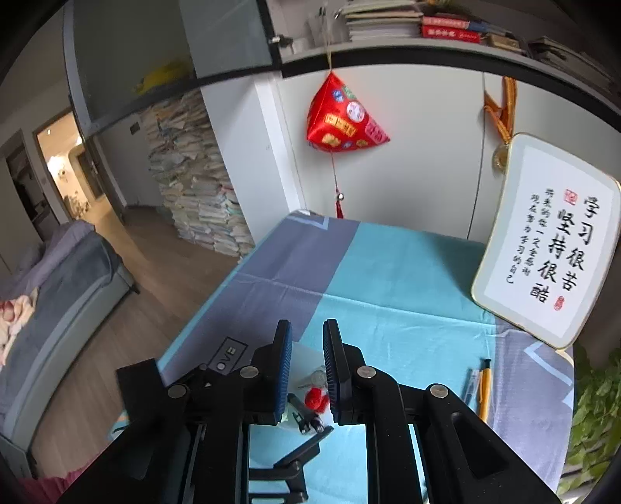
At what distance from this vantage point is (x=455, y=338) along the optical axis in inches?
9.71

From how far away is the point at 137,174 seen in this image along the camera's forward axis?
206.6cm

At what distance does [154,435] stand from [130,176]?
324.8 centimetres

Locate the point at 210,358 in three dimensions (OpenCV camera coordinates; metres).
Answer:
(-0.137, 0.130, 0.294)

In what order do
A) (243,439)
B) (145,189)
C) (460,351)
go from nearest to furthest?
(243,439) < (460,351) < (145,189)

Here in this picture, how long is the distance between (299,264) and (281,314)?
10.1 centimetres

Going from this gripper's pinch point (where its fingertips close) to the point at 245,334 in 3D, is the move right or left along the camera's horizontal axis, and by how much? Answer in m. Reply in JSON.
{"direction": "left", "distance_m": 0.089}

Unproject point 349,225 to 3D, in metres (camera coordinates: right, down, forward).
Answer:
(0.080, -0.078, 0.458)

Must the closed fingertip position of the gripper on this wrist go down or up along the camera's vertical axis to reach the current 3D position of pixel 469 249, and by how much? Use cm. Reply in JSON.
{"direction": "up", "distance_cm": 6.4}

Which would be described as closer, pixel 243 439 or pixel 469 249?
pixel 243 439

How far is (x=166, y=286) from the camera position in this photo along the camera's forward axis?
1258 millimetres

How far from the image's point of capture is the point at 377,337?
0.277 meters

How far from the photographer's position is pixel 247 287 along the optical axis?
1.254 ft

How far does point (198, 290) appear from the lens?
1174 mm

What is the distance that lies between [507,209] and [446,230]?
0.383m

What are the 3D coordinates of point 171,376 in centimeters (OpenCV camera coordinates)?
(-19.7, 16.0, 27.6)

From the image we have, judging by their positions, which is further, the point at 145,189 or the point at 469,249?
the point at 145,189

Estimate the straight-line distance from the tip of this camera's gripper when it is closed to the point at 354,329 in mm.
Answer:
178

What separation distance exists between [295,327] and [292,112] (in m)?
0.559

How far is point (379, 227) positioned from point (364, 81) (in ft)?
1.136

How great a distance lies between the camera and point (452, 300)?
0.938 ft

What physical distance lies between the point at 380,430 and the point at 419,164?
584mm

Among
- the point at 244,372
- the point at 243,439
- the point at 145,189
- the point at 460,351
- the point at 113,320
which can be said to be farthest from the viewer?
the point at 145,189

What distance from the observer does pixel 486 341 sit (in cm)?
22.9

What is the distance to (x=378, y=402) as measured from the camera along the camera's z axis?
63 mm

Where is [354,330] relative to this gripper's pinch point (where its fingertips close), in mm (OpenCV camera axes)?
(57, 46, 161)

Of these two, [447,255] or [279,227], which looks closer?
[447,255]
